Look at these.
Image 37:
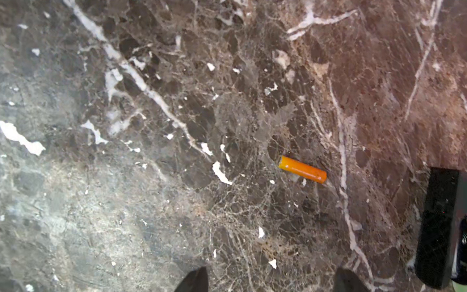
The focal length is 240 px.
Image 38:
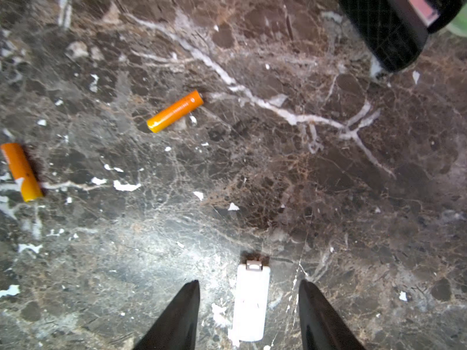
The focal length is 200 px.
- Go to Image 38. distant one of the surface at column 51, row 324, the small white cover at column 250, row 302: the surface at column 51, row 324
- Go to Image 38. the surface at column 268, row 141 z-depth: 5.9 inches
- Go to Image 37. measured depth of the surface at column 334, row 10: 8.1 inches
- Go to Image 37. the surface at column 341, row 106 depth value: 8.2 inches
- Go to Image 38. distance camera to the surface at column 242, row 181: 6.0 inches
